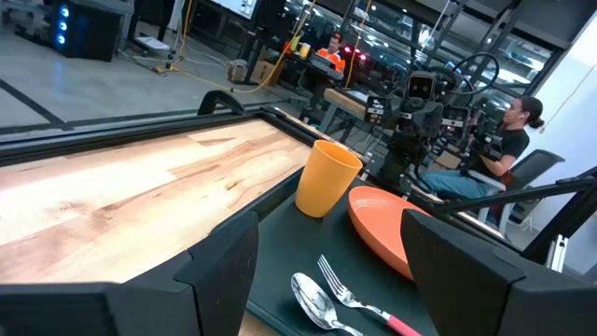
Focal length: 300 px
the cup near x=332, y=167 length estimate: 114 mm
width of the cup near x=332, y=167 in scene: 68 mm
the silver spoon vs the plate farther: The plate
